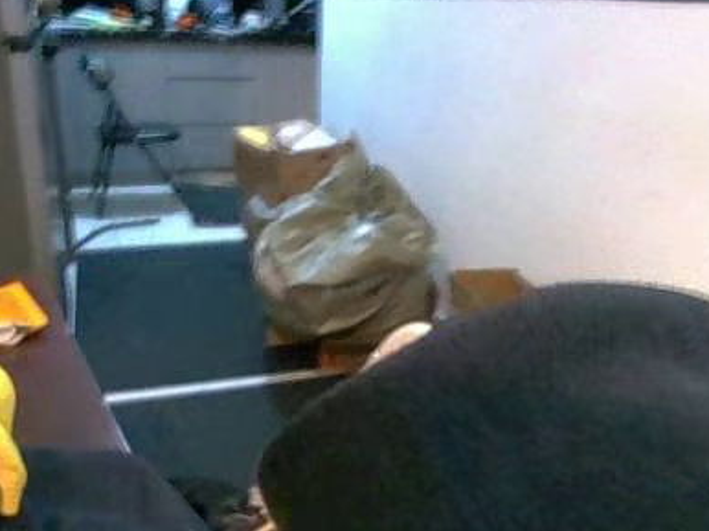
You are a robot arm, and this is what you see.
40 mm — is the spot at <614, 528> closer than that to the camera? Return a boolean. false
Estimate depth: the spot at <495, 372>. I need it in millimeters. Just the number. 87
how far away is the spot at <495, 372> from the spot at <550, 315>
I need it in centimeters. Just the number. 1.3
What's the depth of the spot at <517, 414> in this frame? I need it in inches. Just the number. 3.2
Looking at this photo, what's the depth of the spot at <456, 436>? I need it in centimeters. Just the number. 8.2
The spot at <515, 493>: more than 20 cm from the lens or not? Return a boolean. false
